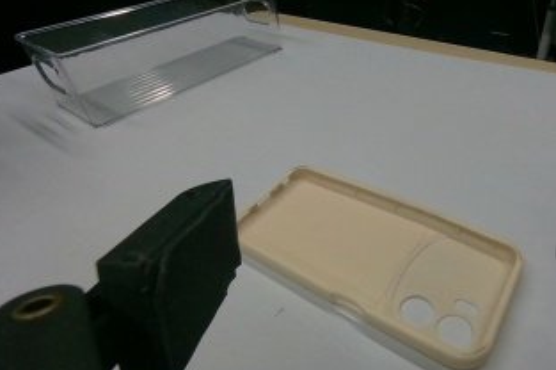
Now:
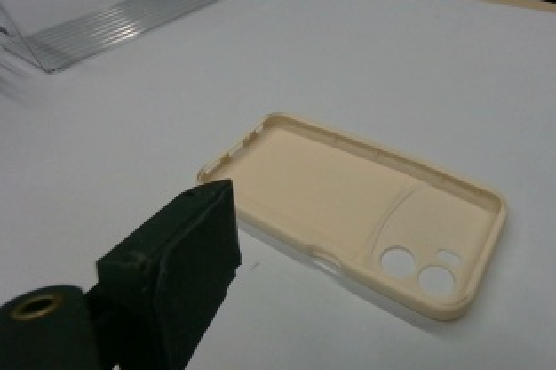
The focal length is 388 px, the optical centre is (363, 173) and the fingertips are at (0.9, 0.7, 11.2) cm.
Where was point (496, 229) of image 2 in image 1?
[512, 281]
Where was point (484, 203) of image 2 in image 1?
[499, 255]
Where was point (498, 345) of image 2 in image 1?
out of view
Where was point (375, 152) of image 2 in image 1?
[394, 204]
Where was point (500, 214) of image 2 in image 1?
[515, 266]
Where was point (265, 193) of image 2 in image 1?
[290, 241]
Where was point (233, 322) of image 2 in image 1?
[257, 367]
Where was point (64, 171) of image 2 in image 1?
[105, 217]
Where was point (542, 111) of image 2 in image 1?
[554, 166]
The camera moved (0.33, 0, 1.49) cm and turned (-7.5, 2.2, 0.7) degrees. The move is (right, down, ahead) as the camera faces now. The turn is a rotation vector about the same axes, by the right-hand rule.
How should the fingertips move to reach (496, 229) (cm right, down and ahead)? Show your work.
In image 1: (512, 281)
Lens distortion: small
Corrected for the turn = (512, 281) rotated by (7.5, -2.2, -0.7) degrees = (492, 225)
Disparity in x = 492 - 496 = -4 px, too small to triangulate
Depth ~ 19.5 cm
Right of the camera = (x - centre x) * depth / focal length = (496 - 363) * 19.5 / 388 = 6.7 cm
Down from the camera = (y - centre y) * depth / focal length = (229 - 173) * 19.5 / 388 = 2.8 cm
Offset = (right, down, depth) - fingertips = (6.7, 2.8, 19.5) - (0.9, 0.7, 11.2) = (5.8, 2.1, 8.3) cm
Between the fingers? no
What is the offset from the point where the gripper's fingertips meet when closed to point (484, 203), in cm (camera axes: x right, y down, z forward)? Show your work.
In image 1: (499, 255)
Lens distortion: small
Corrected for the turn = (499, 255) rotated by (7.5, -2.2, -0.7) degrees = (481, 201)
Disparity in x = 481 - 484 = -3 px, too small to triangulate
Depth ~ 21.6 cm
Right of the camera = (x - centre x) * depth / focal length = (484 - 363) * 21.6 / 388 = 6.7 cm
Down from the camera = (y - centre y) * depth / focal length = (203 - 173) * 21.6 / 388 = 1.7 cm
Offset = (right, down, depth) - fingertips = (6.7, 1.7, 21.6) - (0.9, 0.7, 11.2) = (5.8, 1.0, 10.4) cm
Between the fingers? no
